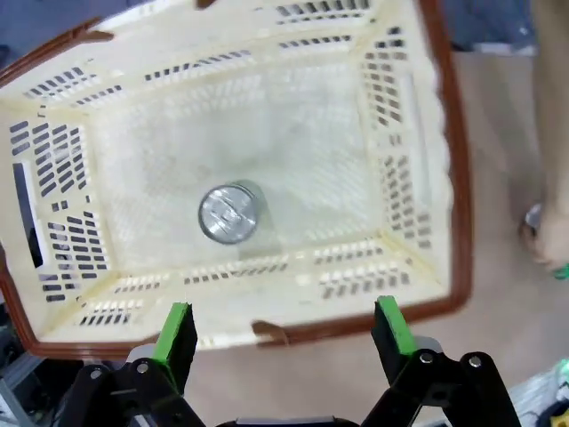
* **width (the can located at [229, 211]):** 53 mm
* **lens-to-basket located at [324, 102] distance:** 370 mm
